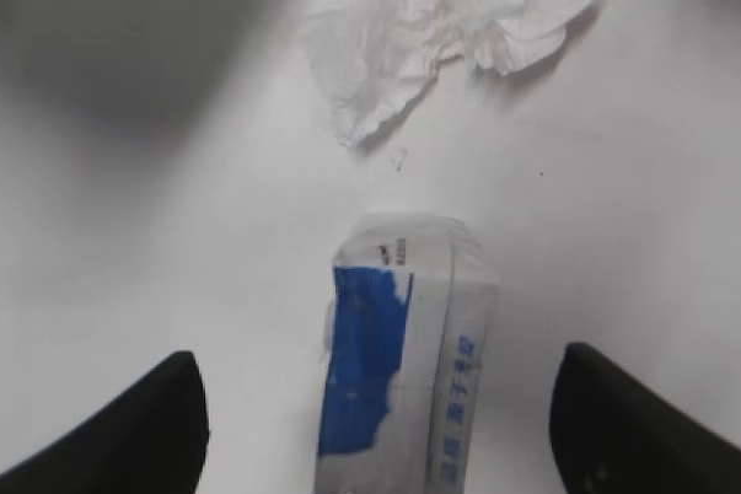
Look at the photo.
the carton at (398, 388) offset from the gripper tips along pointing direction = 0.5in.
